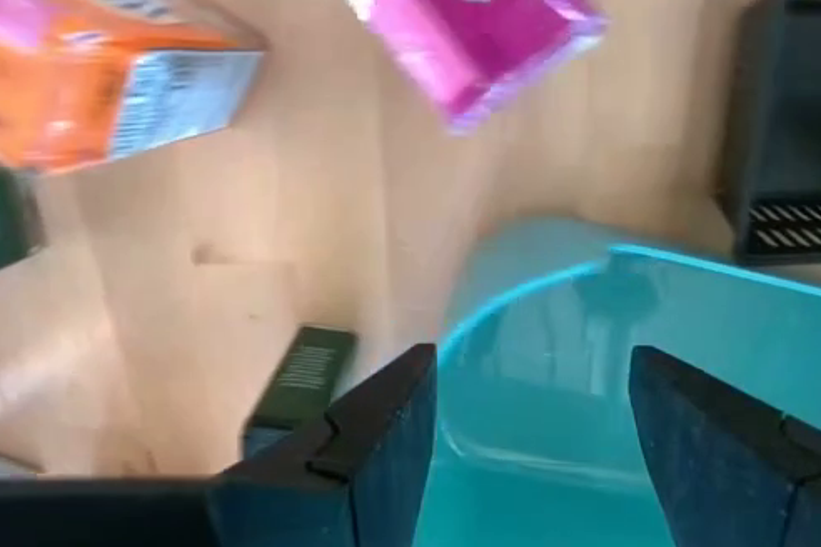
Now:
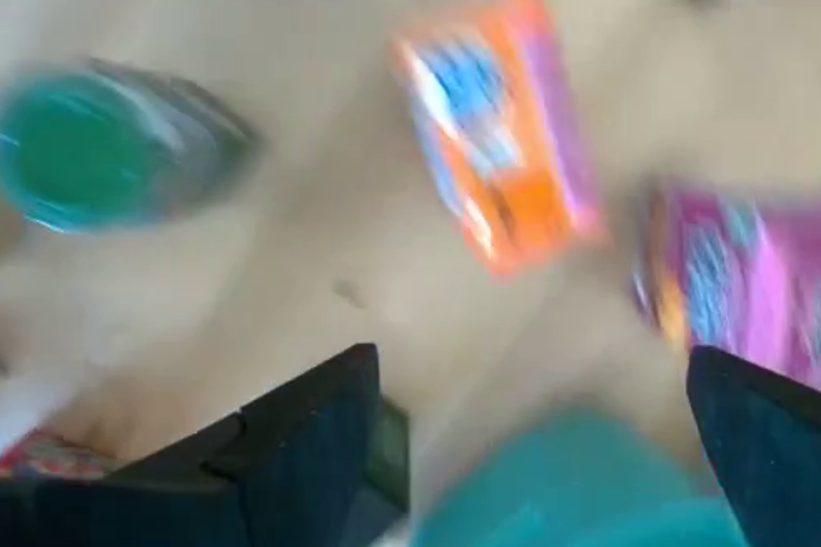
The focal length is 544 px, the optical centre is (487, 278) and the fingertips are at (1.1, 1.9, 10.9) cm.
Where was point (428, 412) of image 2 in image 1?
[369, 323]
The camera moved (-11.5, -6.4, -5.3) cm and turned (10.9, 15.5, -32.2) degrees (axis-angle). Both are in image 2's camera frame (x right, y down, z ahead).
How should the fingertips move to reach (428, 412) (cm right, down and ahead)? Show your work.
Match in image 1: (369, 323)
Lens distortion: small
With the camera's turn undone = (369, 323) rotated by (-10.9, -15.5, 32.2) degrees = (166, 311)
Disparity in x = 166 - 428 = -262 px
Pixels from centre = 166 - 487 = -321 px
Depth = (focal length * move right - pixels from centre * move ahead) / disparity = (544 * (-11.5) - (-321) * (-5.3)) / (-262) = (-6256 - 1701.3) / (-262) = -7957.3 / (-262) = 30.4 cm
Right of the camera = (x - centre x) * depth / focal length = (428 - 487) * 30.4 / 544 = -3.3 cm
Down from the camera = (y - centre y) * depth / focal length = (412 - 278) * 30.4 / 544 = 7.5 cm
From the fingertips = (right, down, depth) - fingertips = (-3.3, 7.5, 30.4) - (1.1, 1.9, 10.9) = (-4.4, 5.6, 19.5) cm
Between the fingers? no
